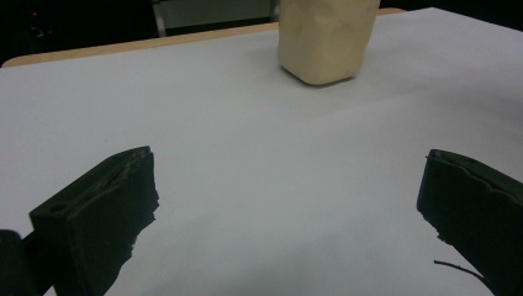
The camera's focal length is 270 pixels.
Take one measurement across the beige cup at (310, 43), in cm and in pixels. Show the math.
True size ~ 9.7 cm
Opposite edges: (279, 43), (368, 43)
Size in the image = 368 - 279 = 89 px
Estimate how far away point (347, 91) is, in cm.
29.6
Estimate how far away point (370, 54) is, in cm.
37.8
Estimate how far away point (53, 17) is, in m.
1.417
